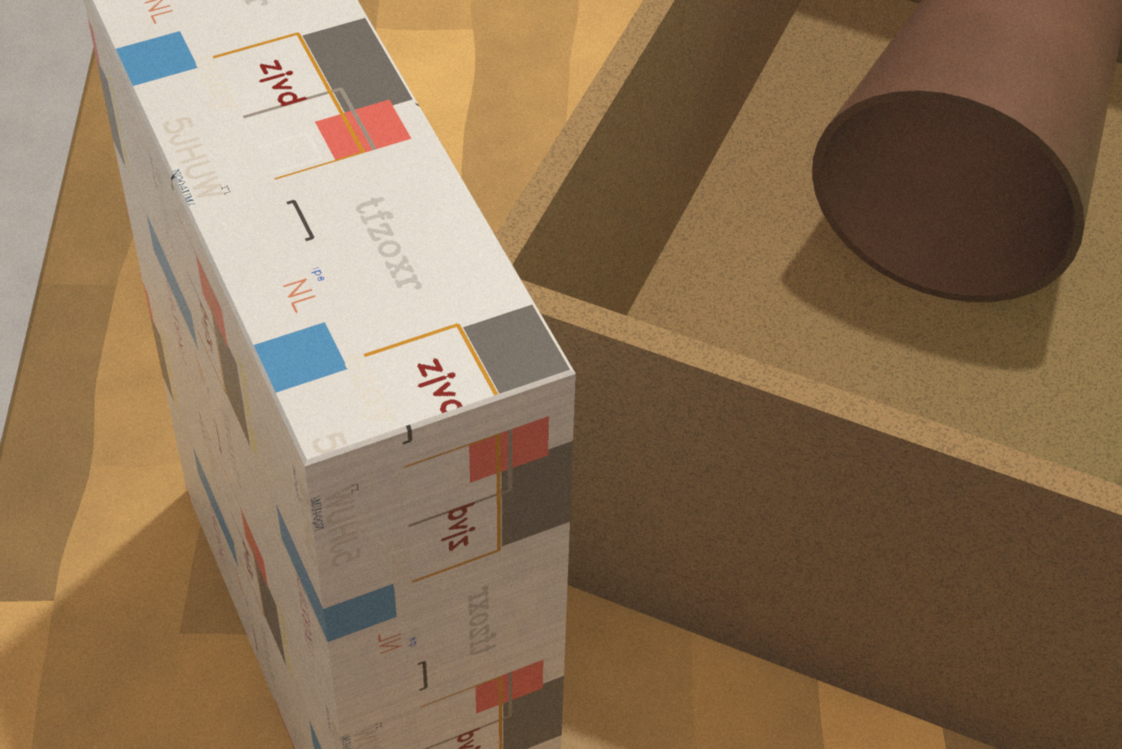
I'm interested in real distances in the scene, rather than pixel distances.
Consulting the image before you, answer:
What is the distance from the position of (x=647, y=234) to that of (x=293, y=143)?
239 millimetres

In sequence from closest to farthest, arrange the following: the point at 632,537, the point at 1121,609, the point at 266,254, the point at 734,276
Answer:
the point at 266,254
the point at 1121,609
the point at 632,537
the point at 734,276

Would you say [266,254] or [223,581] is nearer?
[266,254]

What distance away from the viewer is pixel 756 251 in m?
0.70

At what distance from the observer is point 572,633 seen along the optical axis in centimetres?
61.0

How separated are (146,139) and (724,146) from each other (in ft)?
1.02

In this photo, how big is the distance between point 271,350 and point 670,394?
0.15 metres

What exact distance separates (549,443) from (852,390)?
0.846 feet

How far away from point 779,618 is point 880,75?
17.9cm

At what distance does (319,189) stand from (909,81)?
25.5 centimetres

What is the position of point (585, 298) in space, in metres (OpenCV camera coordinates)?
(0.008, -0.023, 0.624)

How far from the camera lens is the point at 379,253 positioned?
42.9 centimetres

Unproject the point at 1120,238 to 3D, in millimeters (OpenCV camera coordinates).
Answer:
(192, -47, 709)

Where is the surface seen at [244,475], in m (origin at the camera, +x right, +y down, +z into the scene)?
(-0.075, 0.024, 0.489)

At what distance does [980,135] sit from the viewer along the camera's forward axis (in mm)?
722

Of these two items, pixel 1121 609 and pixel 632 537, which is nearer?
pixel 1121 609

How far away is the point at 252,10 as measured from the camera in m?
0.48

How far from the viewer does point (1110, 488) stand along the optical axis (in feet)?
1.63

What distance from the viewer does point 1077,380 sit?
0.67m

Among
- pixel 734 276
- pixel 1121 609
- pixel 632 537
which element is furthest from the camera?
pixel 734 276

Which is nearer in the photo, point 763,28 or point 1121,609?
point 1121,609

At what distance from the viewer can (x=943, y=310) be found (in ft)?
2.25

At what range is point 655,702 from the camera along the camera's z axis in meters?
0.60
